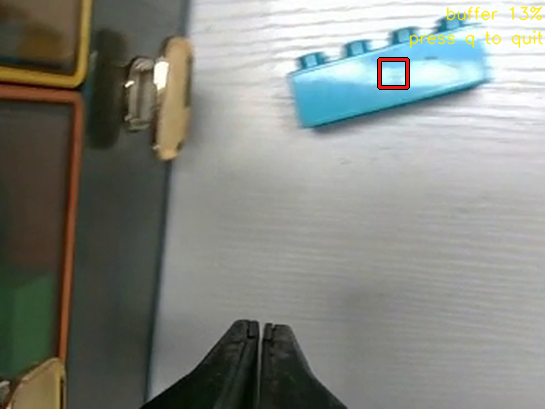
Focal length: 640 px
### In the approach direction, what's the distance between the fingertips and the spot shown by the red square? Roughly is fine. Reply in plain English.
About 99 mm along the axis.

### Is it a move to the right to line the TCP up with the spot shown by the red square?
yes

